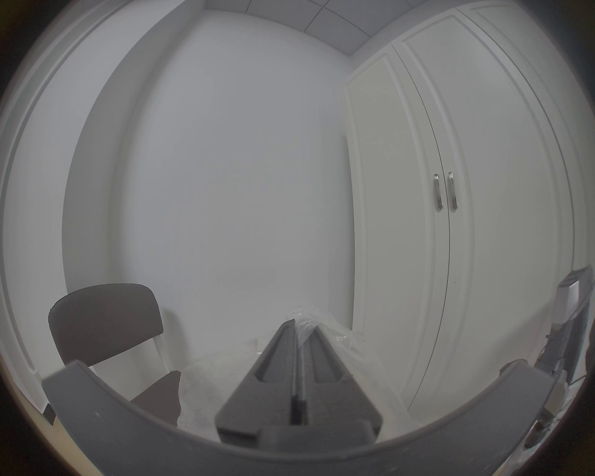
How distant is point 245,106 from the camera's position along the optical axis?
27.00 inches

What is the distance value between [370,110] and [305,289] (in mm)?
928

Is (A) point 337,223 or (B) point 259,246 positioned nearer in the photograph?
(B) point 259,246

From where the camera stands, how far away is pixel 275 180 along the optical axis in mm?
770

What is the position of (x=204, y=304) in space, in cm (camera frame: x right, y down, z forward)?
(-39.9, 28.4, 59.9)

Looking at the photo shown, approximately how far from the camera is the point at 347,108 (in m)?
0.663

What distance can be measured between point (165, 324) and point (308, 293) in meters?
0.714

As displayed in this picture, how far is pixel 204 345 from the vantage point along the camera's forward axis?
1.904 feet

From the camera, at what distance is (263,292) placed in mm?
727

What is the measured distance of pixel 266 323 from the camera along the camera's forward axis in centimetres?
72.9

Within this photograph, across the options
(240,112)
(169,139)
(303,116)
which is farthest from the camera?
(303,116)

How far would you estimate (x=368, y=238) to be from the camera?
639mm

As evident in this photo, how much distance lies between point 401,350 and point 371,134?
890 mm

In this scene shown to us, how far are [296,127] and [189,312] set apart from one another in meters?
1.106

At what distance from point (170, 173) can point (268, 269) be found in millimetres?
614

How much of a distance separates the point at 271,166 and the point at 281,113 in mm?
370

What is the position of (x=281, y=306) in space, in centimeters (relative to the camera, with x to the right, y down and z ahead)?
(-7.6, 34.3, 76.9)

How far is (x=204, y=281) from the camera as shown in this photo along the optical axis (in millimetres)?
607

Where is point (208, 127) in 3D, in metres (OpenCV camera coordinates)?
(-0.420, -0.524, 0.606)

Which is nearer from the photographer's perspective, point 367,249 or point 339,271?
point 367,249

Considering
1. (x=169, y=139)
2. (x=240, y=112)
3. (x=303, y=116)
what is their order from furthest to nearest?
1. (x=303, y=116)
2. (x=240, y=112)
3. (x=169, y=139)

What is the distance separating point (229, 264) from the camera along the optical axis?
0.659m
